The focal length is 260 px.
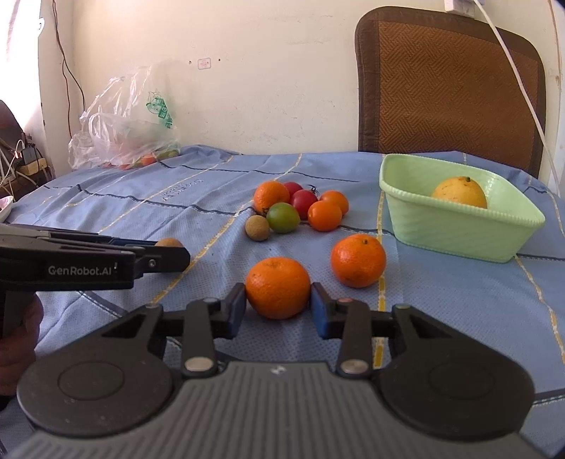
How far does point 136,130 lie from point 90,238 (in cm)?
43.0

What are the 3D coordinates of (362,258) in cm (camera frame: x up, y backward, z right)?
(-2.1, -16.2, 5.6)

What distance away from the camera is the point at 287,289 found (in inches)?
4.93

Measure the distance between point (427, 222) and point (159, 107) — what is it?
1.931 ft

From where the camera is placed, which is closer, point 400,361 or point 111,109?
point 400,361

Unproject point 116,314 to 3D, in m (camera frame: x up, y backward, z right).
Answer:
(-0.063, -0.157, -0.115)

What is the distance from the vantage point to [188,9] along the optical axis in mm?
406

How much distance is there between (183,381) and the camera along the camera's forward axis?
0.168 ft

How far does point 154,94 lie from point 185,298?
53.5 cm

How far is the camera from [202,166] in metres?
0.496

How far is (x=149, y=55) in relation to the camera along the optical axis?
490mm

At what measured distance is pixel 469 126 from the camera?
0.336 m

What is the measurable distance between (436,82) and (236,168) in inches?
15.20

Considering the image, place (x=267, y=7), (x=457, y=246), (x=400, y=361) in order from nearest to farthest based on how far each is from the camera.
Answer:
(x=400, y=361)
(x=457, y=246)
(x=267, y=7)

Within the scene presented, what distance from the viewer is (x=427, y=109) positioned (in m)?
0.355

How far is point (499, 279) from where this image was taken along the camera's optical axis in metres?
0.159

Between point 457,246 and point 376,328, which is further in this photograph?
point 457,246

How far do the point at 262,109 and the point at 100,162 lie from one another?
428 millimetres

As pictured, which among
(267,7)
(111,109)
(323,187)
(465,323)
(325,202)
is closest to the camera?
(465,323)

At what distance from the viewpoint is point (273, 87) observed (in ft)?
1.484

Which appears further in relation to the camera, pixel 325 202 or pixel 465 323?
pixel 325 202

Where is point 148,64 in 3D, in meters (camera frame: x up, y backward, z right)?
(0.400, -0.503, -0.316)

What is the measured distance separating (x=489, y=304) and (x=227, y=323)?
182 mm
